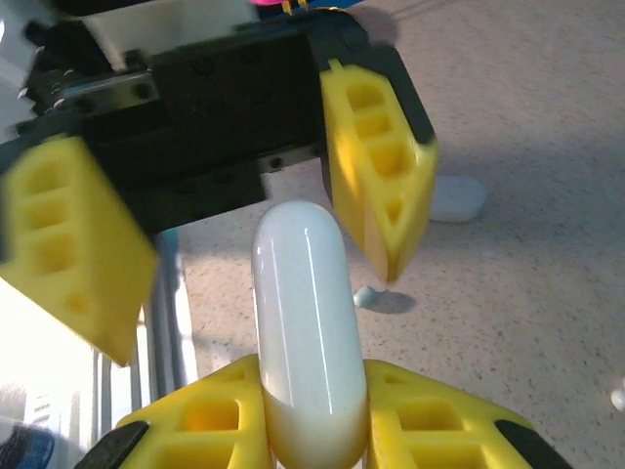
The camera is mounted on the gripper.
Estimate the real-world distance between the spot at (476,62) and the spot at (154,325). I need it in metres. Just the number.

0.48

Estimate the real-world distance between the spot at (260,302) and the earbud at (366,297). I need it in metres. Just the number.

0.26

Estimate the real-world distance between the spot at (354,168) and the spot at (410,281). I need it in metres. Just the number.

0.25

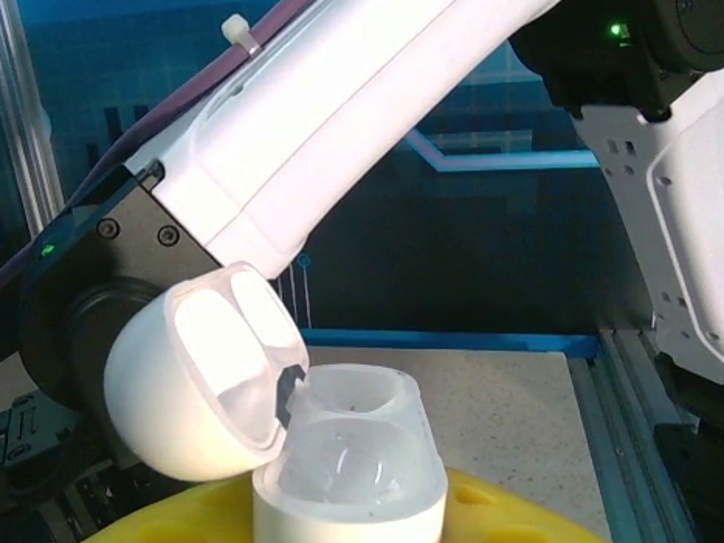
Estimate the real-world distance between the open charging case at (346,481) and the spot at (540,241). I need it in metres. Just the number.

0.69

Estimate the real-world distance between the spot at (681,247) and the spot at (434,273). I need it in metres. Just the number.

0.45

Estimate the real-world distance between the spot at (96,371) and the spot at (197,338). I need it in metres. Just the number.

0.11

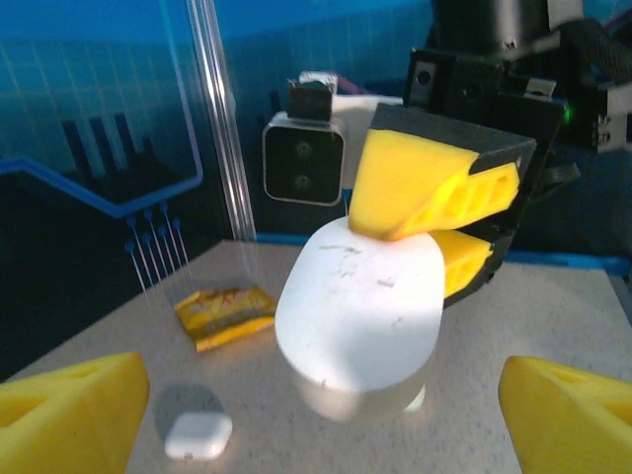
Estimate the real-world distance between the white charging case at (357,306) and the smaller white case at (197,434). I need it in metres. Just the number.

0.33

Estimate the real-world distance between the spot at (113,215) and the spot at (484,122). I need it in metres. Just the number.

0.61

Estimate the real-world distance between the spot at (171,188) and the spot at (165,426). I need it in metres. Just the number.

0.45

